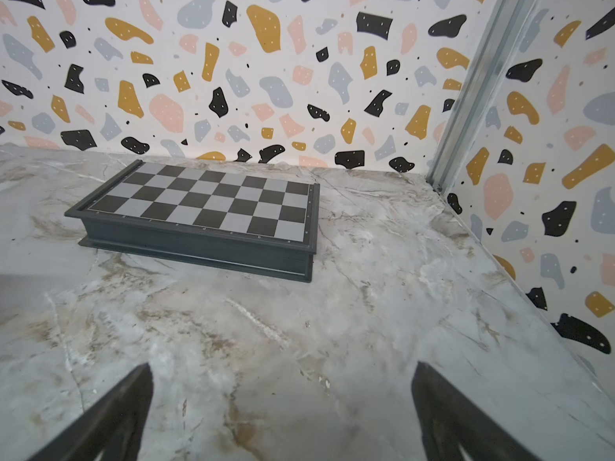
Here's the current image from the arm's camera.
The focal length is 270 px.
[request] How far does the hand need to go straight ahead to be even with the black-and-grey checkerboard at (x=175, y=194)?
A: 0.038 m
B: 0.122 m
C: 0.218 m
D: 0.068 m
[reply] C
[request] Left/right offset of the black-and-grey checkerboard at (x=175, y=194) with respect to the end effector?
A: 0.125 m right
B: 0.125 m left
[reply] B
